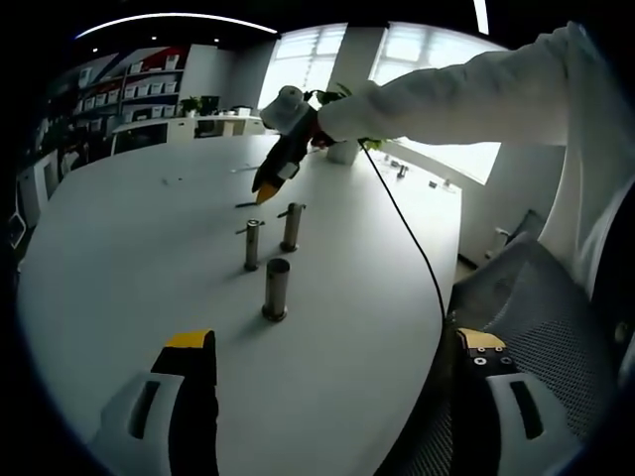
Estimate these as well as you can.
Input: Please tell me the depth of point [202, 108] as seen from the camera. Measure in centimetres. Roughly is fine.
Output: 254 centimetres.
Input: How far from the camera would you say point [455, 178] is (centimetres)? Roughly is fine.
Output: 200 centimetres.
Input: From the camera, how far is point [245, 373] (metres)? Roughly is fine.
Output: 0.14 metres.
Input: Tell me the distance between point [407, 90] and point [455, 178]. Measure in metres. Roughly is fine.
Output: 2.29 metres.
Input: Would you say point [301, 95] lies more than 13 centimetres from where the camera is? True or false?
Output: True.
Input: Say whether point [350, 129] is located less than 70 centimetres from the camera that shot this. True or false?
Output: True.
